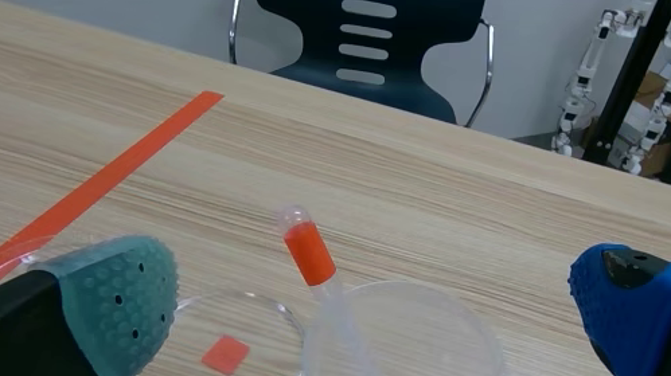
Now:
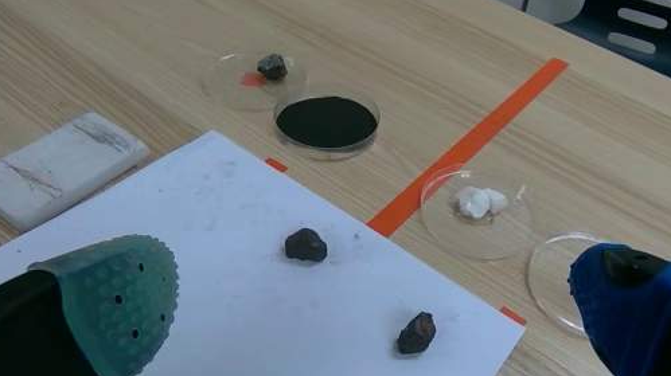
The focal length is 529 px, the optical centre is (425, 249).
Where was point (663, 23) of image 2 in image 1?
[384, 54]
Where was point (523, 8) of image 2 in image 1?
[231, 54]
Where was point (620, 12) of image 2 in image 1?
[341, 48]
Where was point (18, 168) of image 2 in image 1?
out of view
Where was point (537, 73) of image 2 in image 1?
[179, 110]
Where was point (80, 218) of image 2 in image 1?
out of view
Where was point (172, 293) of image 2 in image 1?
on the gripper
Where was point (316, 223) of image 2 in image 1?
out of view
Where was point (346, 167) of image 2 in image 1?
out of view
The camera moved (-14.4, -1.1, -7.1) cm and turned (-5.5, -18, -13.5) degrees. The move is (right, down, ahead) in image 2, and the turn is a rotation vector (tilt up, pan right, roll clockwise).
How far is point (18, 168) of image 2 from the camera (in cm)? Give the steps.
Match in image 1: out of view, so can't triangulate
Depth by eye ≈ 36.2 cm
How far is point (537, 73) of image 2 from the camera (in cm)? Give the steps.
Match in image 1: (179, 110)
Lens distortion: small
Corrected for the turn = (179, 110) rotated by (5.5, 18, 13.5) degrees = (397, 35)
Disparity in x = 397 − 537 = -140 px
Pixels from centre = 397 − 425 = -28 px
Depth = (focal length × move right − pixels from centre × move ahead) / disparity = (529 × (-14.4) − (-28) × (-7.1)) / (-140) = (-7617.6 − 198.8) / (-140) = -7816.4 / (-140) = 55.8 cm
